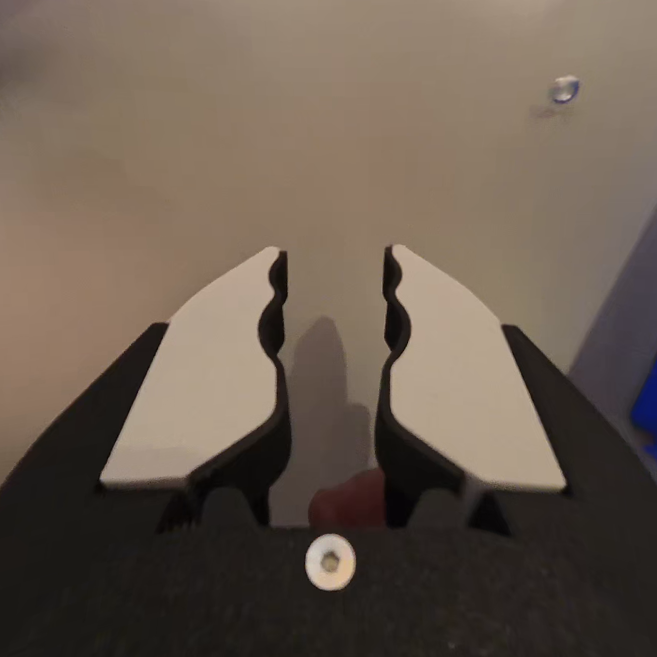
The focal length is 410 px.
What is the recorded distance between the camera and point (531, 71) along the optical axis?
22.5 centimetres

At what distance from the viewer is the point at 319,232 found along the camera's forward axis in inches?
8.02

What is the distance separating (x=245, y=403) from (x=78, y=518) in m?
0.028

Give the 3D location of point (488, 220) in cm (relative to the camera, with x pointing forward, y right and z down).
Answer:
(20.7, 8.4, -5.9)

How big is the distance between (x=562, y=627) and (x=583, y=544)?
0.045ft

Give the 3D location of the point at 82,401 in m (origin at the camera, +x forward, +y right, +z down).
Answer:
(0.077, -0.045, 0.012)

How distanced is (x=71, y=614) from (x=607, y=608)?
0.060 metres

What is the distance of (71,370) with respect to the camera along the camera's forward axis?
188mm

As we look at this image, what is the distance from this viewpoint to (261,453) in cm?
7.3

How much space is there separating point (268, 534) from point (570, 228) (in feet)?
0.713

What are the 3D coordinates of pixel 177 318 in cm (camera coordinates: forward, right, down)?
(9.5, -3.5, -0.4)

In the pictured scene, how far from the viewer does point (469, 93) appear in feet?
0.727

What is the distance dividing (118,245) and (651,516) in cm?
21.7

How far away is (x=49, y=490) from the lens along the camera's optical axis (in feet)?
0.211

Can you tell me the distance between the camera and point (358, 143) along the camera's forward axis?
214 millimetres

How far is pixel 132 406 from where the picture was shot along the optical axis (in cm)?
7.6

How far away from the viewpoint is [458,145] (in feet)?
0.705
